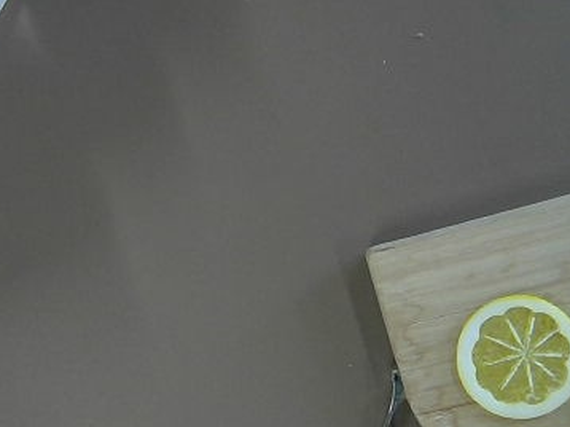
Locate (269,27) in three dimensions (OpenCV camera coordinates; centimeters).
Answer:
(-0.8, -9.7, 39.0)

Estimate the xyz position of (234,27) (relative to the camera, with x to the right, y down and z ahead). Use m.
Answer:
(-0.027, -0.098, 0.391)

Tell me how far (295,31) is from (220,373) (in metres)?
0.184

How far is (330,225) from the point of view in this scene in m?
0.389

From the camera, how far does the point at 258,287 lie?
391 mm

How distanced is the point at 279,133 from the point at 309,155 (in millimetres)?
20

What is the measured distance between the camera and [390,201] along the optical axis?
387 millimetres

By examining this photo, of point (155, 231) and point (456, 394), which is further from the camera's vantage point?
point (155, 231)

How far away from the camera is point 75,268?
396mm

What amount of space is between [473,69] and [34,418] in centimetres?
29.7

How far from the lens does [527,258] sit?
368 mm

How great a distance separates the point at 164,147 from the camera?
15.48 inches

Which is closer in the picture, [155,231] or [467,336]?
[467,336]

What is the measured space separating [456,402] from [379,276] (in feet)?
0.231

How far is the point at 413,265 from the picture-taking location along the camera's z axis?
0.371m

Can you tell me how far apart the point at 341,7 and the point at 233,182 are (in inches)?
4.18

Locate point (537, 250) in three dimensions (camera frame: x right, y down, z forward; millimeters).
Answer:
(119, 18, 368)

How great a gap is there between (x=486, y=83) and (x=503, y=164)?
42 millimetres

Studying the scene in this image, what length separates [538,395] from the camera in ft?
1.193

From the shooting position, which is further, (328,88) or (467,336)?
(328,88)

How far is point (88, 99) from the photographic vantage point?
39.5 cm
